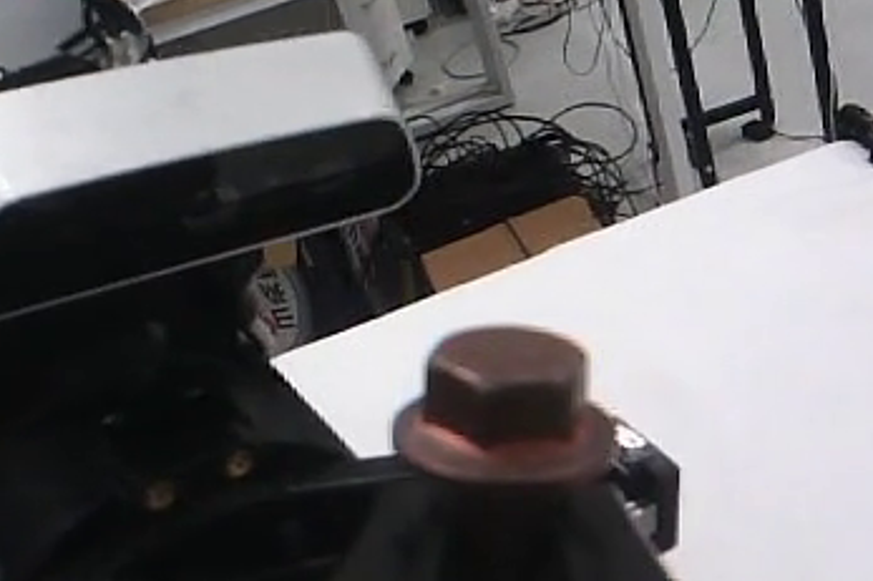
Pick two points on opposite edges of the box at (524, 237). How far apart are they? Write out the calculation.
Actual size: about 28.3 cm
Edge pixels: (429, 274), (589, 212)
Size in the image = sqrt((589 - 429)^2 + (274 - 212)^2) = 172 px
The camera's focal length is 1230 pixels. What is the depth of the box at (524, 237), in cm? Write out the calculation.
Depth = focal length * actual size / size in the image = 1230 * 28.3 / 172 = 202.4 cm
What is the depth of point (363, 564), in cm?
9.7
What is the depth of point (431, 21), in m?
3.611
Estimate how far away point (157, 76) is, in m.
0.178
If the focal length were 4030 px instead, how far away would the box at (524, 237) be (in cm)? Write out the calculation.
Depth = focal length * actual size / size in the image = 4030 * 28.3 / 172 = 663.1 cm
